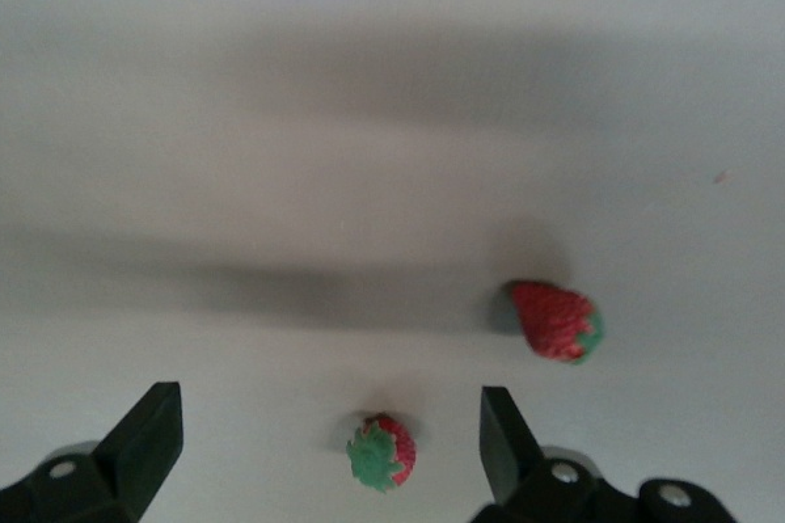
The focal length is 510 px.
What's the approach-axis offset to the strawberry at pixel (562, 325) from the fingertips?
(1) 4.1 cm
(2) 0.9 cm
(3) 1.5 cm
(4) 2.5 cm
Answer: 1
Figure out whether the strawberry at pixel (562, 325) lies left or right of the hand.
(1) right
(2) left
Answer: 1
